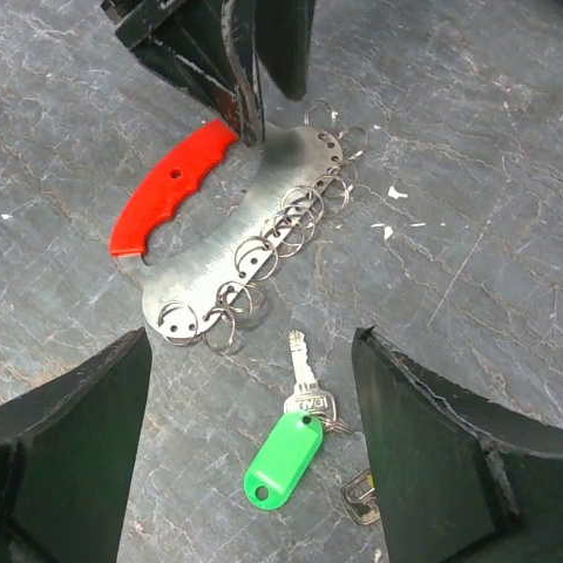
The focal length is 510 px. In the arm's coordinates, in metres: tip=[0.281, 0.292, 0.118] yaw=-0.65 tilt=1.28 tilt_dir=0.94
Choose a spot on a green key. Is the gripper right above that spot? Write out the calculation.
Green key: at (290, 446)
Where the gripper would land: (264, 402)
Offset right in the image ≈ 0.012 m
Offset up in the image ≈ -0.021 m
Image right, in the arm's axes = (cos(yaw), sin(yaw)) = (cos(-0.65), sin(-0.65)) = (0.796, -0.605)
Image up, in the arm's axes = (-sin(yaw), cos(yaw)) = (0.605, 0.796)
Move = offset right × image right + offset up × image up = 0.012 × (0.796, -0.605) + (-0.021) × (0.605, 0.796) = (-0.003, -0.024) m
New position = tip + move = (0.281, 0.292) + (-0.003, -0.024) = (0.278, 0.268) m
Distance to move = √((-0.003)² + (-0.024)²) = 0.024 m
Lined up (within 0.02 m)? 0.024 ≥ 0.02, so no
